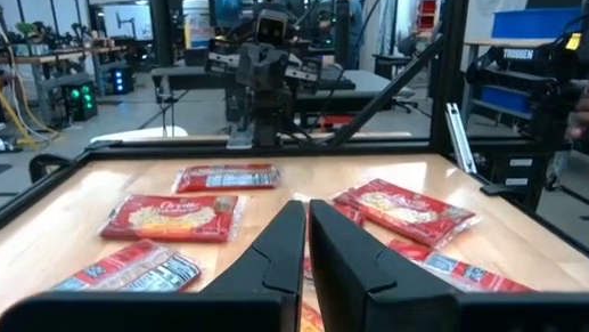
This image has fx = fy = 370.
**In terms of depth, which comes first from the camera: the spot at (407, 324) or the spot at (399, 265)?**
spot at (407, 324)

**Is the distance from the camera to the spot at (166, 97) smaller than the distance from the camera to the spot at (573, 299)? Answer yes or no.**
No

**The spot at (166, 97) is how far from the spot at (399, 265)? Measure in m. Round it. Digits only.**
1.13

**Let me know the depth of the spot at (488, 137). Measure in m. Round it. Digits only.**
0.78

